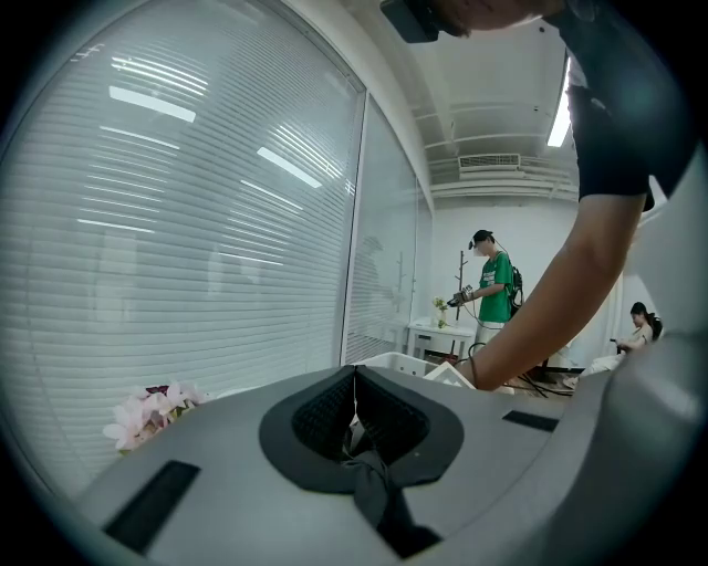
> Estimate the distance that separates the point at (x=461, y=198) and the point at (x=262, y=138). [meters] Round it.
Roughly 3.23 meters.
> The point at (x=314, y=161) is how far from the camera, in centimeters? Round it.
Roughly 51 centimeters.
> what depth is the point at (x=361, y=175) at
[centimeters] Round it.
Roughly 71 centimeters.
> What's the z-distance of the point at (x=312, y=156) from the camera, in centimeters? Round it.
Roughly 50 centimeters.
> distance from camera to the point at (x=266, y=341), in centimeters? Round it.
Roughly 43 centimeters.
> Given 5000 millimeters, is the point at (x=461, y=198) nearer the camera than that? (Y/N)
Y.
